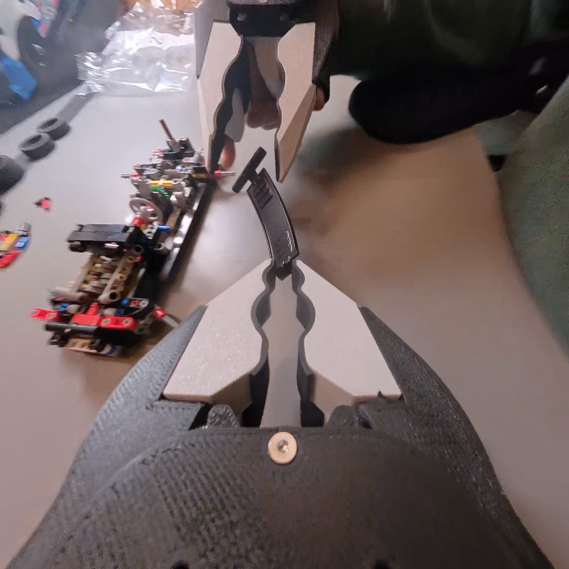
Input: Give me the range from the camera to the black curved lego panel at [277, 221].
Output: It's about 6.5 in away.
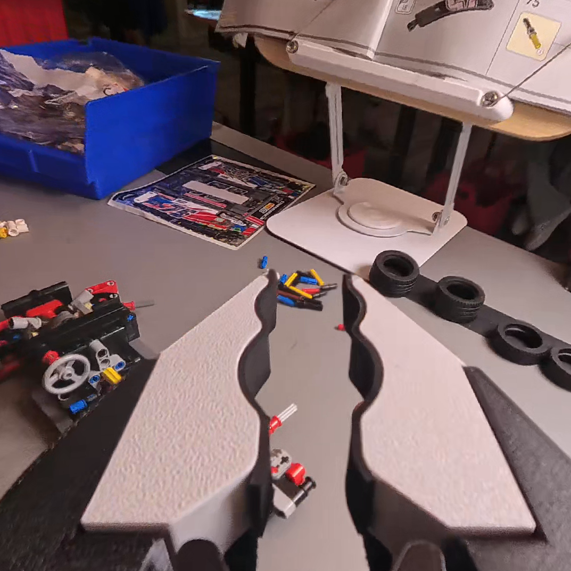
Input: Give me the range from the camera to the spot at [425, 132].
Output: It's about 100.8 in away.
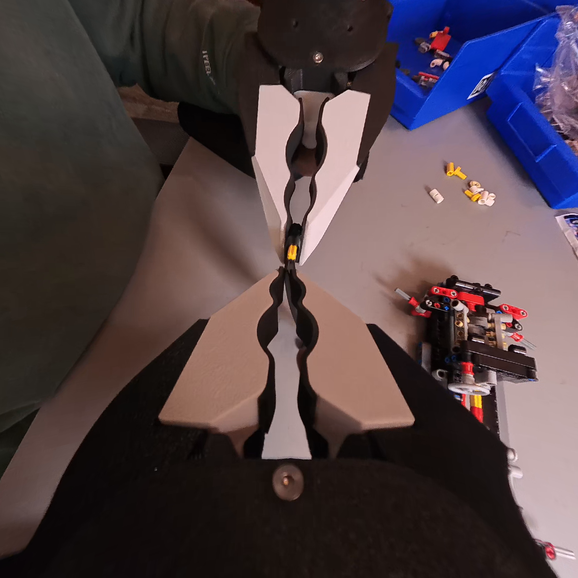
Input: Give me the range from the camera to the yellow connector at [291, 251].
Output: It's about 5.6 in away.
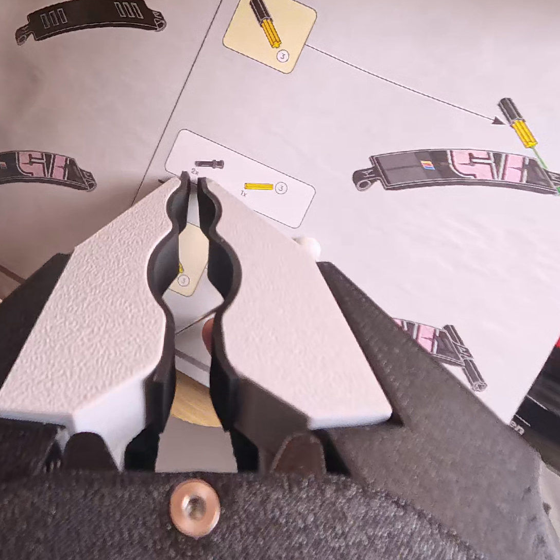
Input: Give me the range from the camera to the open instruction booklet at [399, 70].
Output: It's about 5.8 in away.
